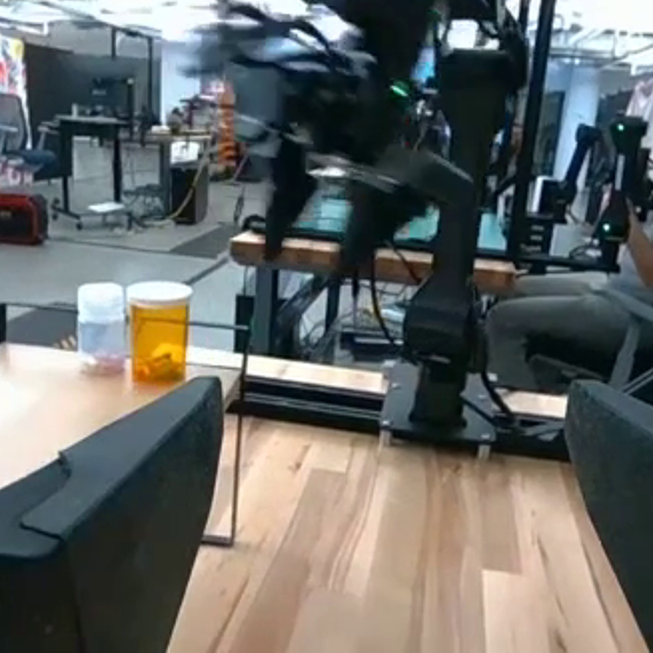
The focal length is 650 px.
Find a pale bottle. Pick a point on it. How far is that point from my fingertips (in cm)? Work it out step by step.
Where the fingertips would meet: pixel (409, 411), depth ≈ 11.0 cm
Pale bottle: pixel (104, 326), depth ≈ 48.6 cm
Ahead = object depth − fingertip depth = 48.6 − 11.0 = 37.6 cm
Right of the fingertips ≈ -19.5 cm
Down from the fingertips ≈ 0.2 cm
Distance = √(ahead² + right² + down²) = √(37.6² + (-19.5)² + 0.2²) = 42.4 cm
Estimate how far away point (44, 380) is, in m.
0.48
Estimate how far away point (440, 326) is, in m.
0.70
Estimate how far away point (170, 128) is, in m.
5.58
